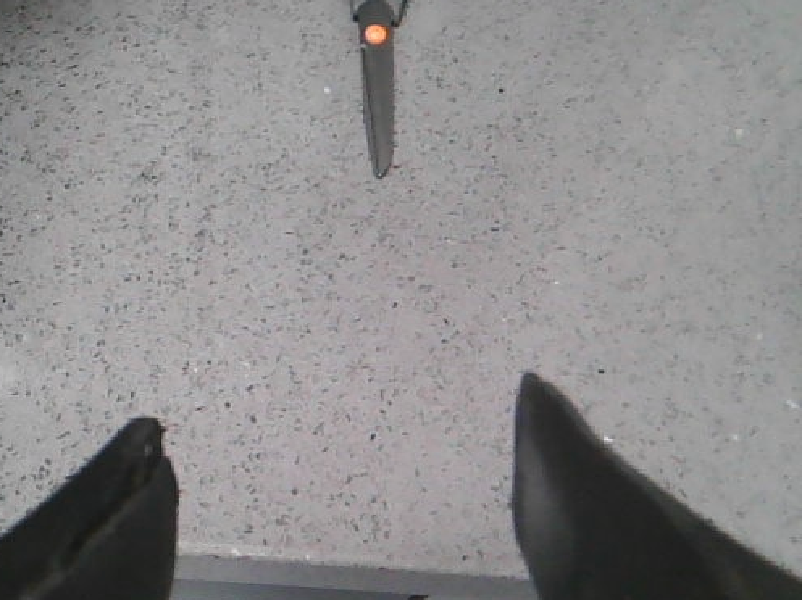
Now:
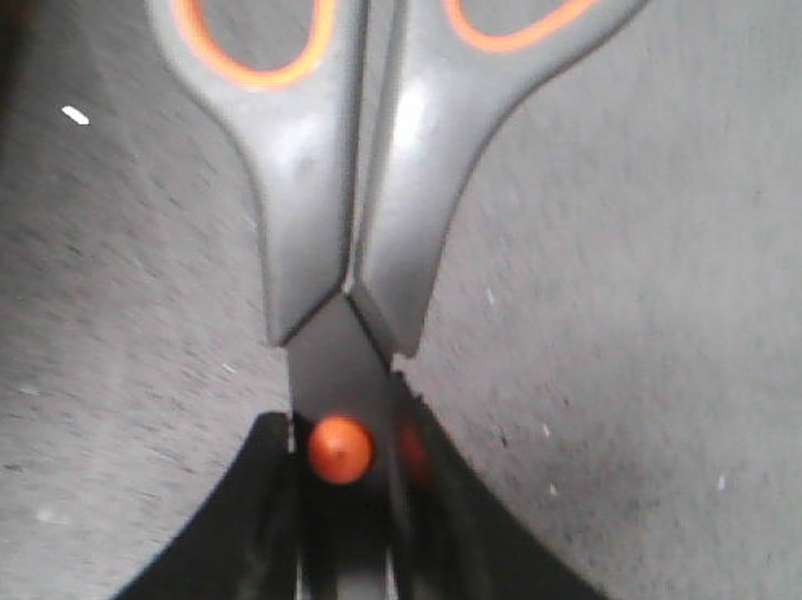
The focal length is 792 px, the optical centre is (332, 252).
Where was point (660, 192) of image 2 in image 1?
out of view
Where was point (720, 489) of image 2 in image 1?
[644, 90]
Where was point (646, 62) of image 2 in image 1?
out of view
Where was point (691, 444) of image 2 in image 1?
[615, 61]
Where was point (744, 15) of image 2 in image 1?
out of view
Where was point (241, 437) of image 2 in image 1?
[213, 50]
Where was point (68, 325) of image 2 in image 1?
out of view
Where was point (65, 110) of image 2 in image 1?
out of view
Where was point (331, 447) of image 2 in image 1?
moved
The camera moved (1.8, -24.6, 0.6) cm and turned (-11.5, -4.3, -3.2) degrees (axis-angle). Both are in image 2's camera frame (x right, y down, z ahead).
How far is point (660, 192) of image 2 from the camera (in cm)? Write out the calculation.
In image 1: out of view, so can't triangulate
Estimated depth ≈ 39.6 cm
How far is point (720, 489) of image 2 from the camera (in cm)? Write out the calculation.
In image 1: (644, 90)
Lens distortion: small
Without the rotation = (644, 90) rotated by (11.5, 4.3, 3.2) degrees = (752, -72)
Shift in y = -72 - 489 = -561 px
Pixels from centre = -72 - 252 = -324 px
Depth = (focal length · move down - pixels from centre · move ahead) / shift = (792 · (-24.6) - (-324) · 0.6) / (-561) = (-19483.2 - (-194.4)) / (-561) = -19288.8 / (-561) = 34.4 cm
